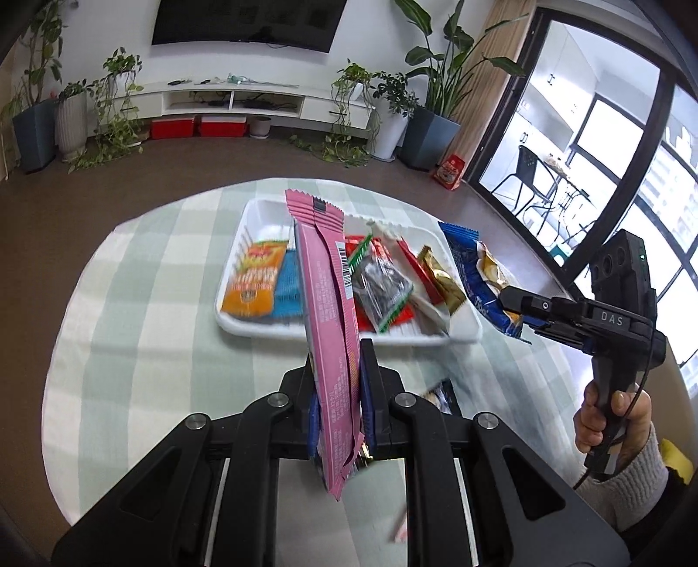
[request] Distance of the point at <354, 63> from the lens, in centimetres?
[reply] 162.0 centimetres
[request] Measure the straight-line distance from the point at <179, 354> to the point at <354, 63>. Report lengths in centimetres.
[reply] 226.8 centimetres
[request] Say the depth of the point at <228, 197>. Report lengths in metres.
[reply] 0.402 metres
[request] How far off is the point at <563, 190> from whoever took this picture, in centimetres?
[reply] 228.6 centimetres
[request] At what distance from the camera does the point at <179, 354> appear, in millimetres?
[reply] 214 millimetres
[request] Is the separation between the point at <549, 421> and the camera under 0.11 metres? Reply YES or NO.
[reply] NO
